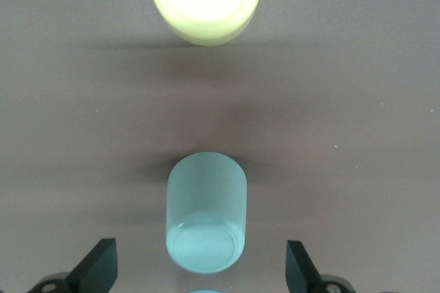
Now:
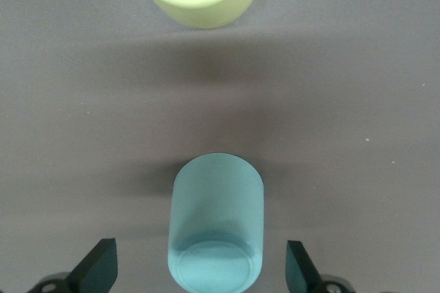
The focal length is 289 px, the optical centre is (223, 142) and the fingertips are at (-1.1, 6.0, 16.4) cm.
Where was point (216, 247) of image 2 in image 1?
[207, 230]
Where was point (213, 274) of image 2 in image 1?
[203, 252]
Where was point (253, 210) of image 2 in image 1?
[238, 201]
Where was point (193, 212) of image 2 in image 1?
[188, 201]
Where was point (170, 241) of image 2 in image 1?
[167, 224]
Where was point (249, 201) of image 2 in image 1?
[235, 193]
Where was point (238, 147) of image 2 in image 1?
[228, 147]
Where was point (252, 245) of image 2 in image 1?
[237, 228]
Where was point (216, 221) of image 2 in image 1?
[207, 209]
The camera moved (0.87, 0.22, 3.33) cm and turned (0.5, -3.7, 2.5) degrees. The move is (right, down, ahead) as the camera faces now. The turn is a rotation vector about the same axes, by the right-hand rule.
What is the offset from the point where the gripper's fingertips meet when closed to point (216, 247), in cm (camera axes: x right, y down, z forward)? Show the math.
Match in image 1: (207, 230)
Lens distortion: small
Corrected for the turn = (207, 230) rotated by (-0.5, 3.7, -2.5) degrees = (230, 233)
Disparity in x = 230 - 216 = 14 px
Pixels from centre = 230 - 223 = 7 px
Depth = (focal length * move right - pixels from centre * move ahead) / disparity = (289 * 0.87 - 7 * 3.33) / 14 = (251.43 - 23.31) / 14 = 228.12 / 14 = 16.3 cm
Right of the camera = (x - centre x) * depth / focal length = (216 - 223) * 16.3 / 289 = -0.4 cm
Down from the camera = (y - centre y) * depth / focal length = (247 - 142) * 16.3 / 289 = 5.9 cm
From the fingertips = (right, down, depth) - fingertips = (-0.4, 5.9, 16.3) - (-1.1, 6.0, 16.4) = (0.7, -0.1, -0.1) cm
If I closed now, would that point be between the fingertips? yes
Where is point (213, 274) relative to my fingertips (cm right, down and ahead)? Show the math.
Match in image 1: (203, 252)
Lens distortion: small
Corrected for the turn = (203, 252) rotated by (-0.5, 3.7, -2.5) degrees = (227, 255)
Disparity in y = 255 - 274 = -19 px
Pixels from centre = 255 - 142 = 113 px
Depth = (focal length * move down - pixels from centre * move ahead) / disparity = (289 * 0.22 - 113 * 3.33) / (-19) = (63.58 - 376.29) / (-19) = -312.71 / (-19) = 16.5 cm
Right of the camera = (x - centre x) * depth / focal length = (213 - 223) * 16.5 / 289 = -0.6 cm
Down from the camera = (y - centre y) * depth / focal length = (274 - 142) * 16.5 / 289 = 7.5 cm
From the fingertips = (right, down, depth) - fingertips = (-0.6, 7.5, 16.5) - (-1.1, 6.0, 16.4) = (0.5, 1.5, 0.1) cm
If I closed now, would that point be between the fingertips? maybe
